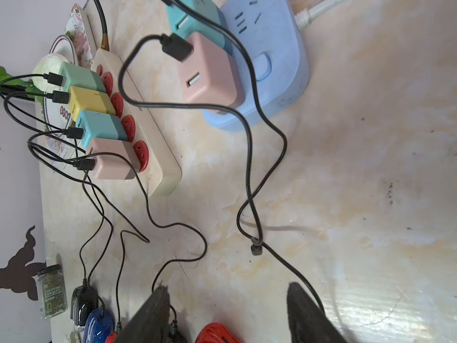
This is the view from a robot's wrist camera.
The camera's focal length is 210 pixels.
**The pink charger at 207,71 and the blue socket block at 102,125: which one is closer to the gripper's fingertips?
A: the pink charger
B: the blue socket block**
A

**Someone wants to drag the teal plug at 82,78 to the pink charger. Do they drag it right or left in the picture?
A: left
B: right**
B

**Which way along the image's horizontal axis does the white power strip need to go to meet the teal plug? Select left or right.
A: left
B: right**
A

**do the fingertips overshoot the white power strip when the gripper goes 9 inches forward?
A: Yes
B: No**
A

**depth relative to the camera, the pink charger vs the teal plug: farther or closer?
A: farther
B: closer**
B

